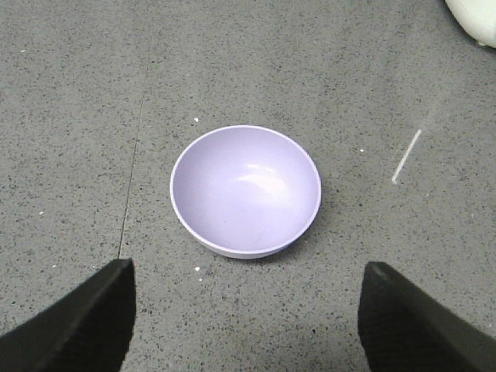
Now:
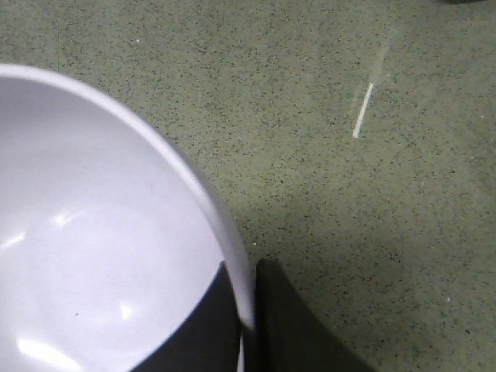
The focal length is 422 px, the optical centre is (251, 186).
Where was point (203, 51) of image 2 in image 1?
[278, 68]
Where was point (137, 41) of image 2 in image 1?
[219, 51]
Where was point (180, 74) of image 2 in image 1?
[255, 84]
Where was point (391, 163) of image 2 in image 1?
[444, 191]
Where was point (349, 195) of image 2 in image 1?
[400, 213]
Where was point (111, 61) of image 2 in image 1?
[195, 64]
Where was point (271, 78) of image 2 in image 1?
[337, 101]
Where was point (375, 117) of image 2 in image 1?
[432, 148]
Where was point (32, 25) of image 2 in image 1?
[129, 24]
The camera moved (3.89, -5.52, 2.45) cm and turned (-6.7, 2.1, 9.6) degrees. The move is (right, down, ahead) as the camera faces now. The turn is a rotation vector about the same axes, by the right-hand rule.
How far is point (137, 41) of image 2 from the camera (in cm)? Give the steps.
Same point in image 1: (219, 51)
Lens distortion: small
Without the rotation = (219, 51) rotated by (6.7, -2.1, -9.6) degrees = (174, 3)
Parallax in y = 3 - 41 = -38 px
Pixels from centre = 3 - 186 = -183 px
Depth = (focal length × move down - pixels from centre × move ahead) / parallax = (422 × (-5.52) - (-183) × 2.45) / (-38) = (-2329.44 - (-448.35)) / (-38) = -1881.09 / (-38) = 49.5 cm
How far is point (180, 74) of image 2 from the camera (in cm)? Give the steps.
Same point in image 1: (255, 84)
Lens distortion: small
Without the rotation = (255, 84) rotated by (6.7, -2.1, -9.6) degrees = (218, 32)
Parallax in y = 32 - 74 = -42 px
Pixels from centre = 32 - 186 = -154 px
Depth = (focal length × move down - pixels from centre × move ahead) / parallax = (422 × (-5.52) - (-154) × 2.45) / (-42) = (-2329.44 - (-377.3)) / (-42) = -1952.14 / (-42) = 46.5 cm
